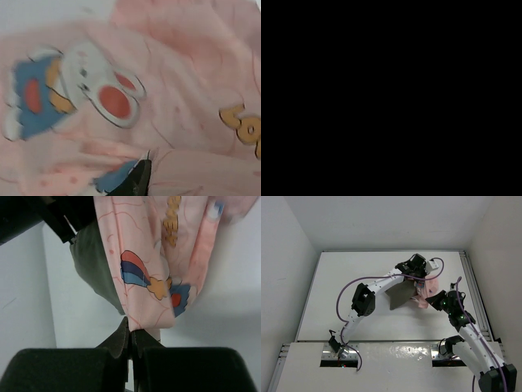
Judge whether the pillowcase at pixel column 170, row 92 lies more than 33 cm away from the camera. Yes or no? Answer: No
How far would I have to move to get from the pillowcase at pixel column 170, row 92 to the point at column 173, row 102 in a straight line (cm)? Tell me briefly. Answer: 0.9 cm
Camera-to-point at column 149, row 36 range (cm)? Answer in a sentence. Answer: The depth is 24.9 cm.
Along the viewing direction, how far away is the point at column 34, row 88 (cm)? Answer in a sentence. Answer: It's roughly 28.1 cm from the lens.
